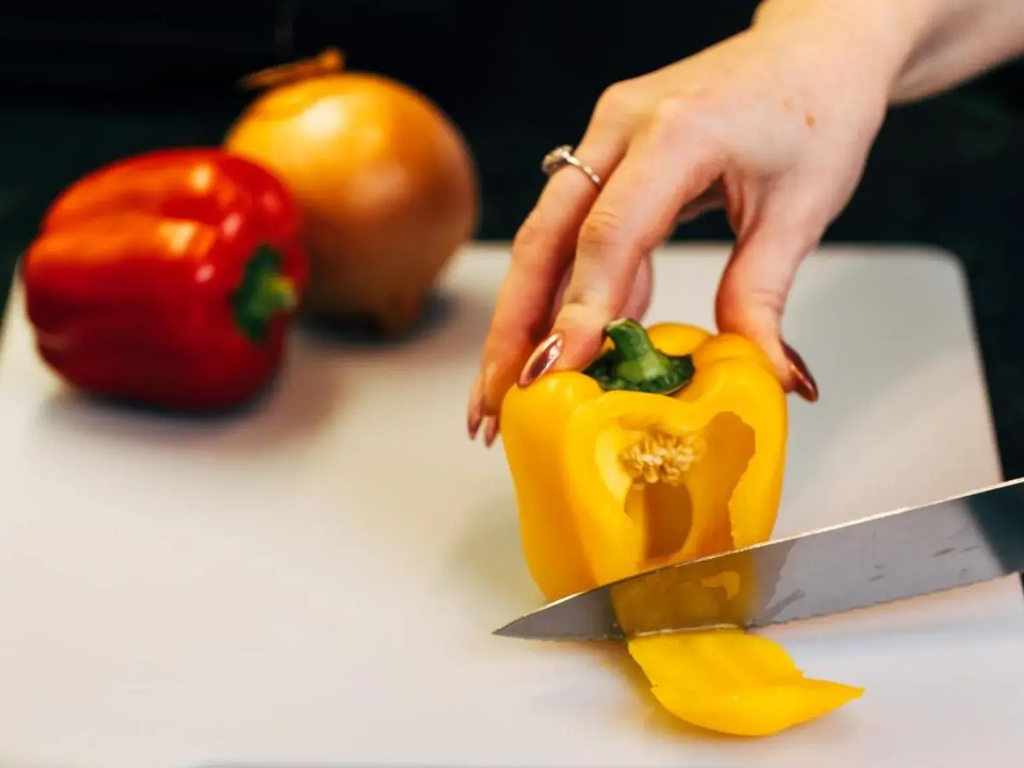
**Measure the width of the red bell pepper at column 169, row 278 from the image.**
Best guess: 8.5 centimeters.

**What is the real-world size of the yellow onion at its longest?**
Roughly 8.9 centimeters at its longest.

